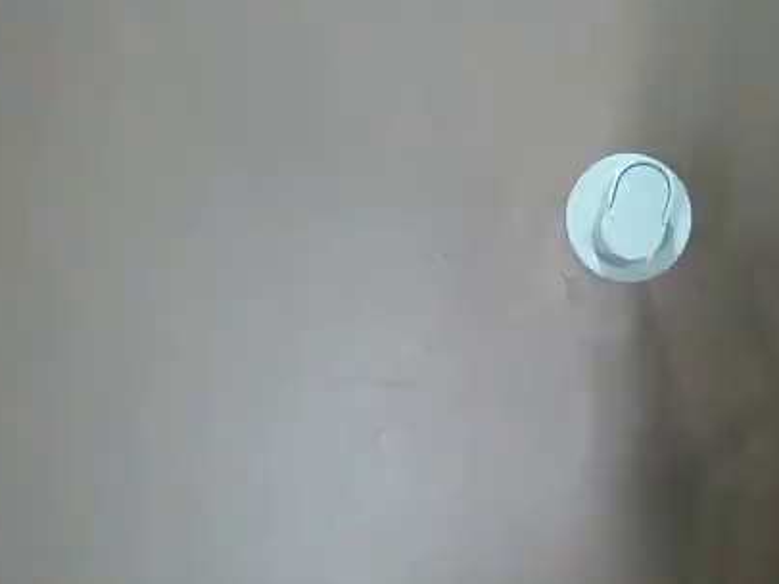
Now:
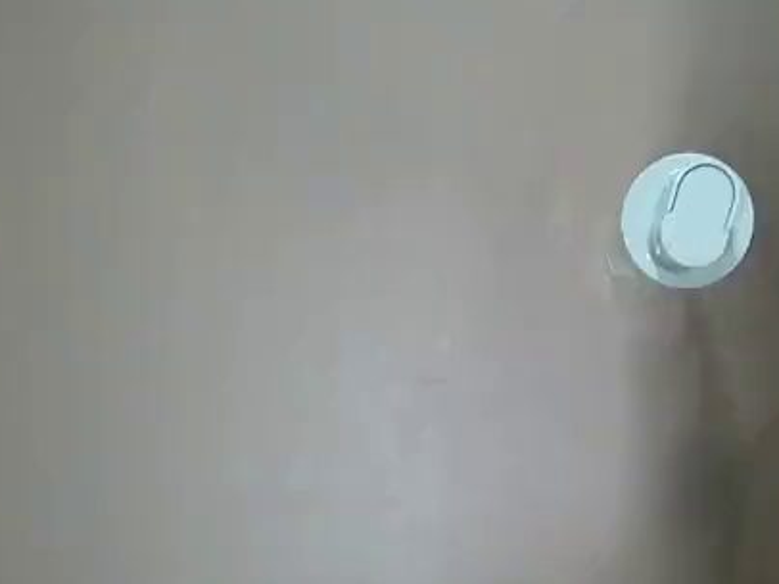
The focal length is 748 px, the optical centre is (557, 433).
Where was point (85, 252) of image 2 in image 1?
[40, 258]
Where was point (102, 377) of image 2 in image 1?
[58, 383]
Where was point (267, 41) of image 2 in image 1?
[223, 50]
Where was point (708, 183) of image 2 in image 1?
[645, 181]
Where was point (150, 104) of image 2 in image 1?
[106, 111]
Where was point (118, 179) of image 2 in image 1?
[73, 185]
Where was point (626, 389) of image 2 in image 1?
[581, 388]
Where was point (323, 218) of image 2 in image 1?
[281, 223]
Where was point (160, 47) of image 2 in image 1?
[115, 54]
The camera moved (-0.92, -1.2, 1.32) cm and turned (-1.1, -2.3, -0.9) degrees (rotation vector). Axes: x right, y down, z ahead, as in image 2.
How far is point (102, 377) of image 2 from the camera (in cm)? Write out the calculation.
In image 1: (58, 383)
Lens distortion: small
Corrected for the turn = (58, 383) rotated by (1.1, 2.3, 0.9) degrees = (100, 363)
Parallax in y = 363 - 377 = -14 px
Pixels from centre = 363 - 433 = -70 px
Depth = (focal length × move down - pixels from centre × move ahead) / parallax = (748 × (-1.2) - (-70) × 1.32) / (-14) = (-897.6 - (-92.4)) / (-14) = -805.2 / (-14) = 57.5 cm
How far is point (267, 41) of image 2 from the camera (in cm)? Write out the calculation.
In image 1: (223, 50)
Lens distortion: small
Corrected for the turn = (223, 50) rotated by (1.1, 2.3, 0.9) degrees = (261, 33)
Parallax in y = 33 - 41 = -8 px, too small to triangulate
Estimated depth ≈ 53.2 cm
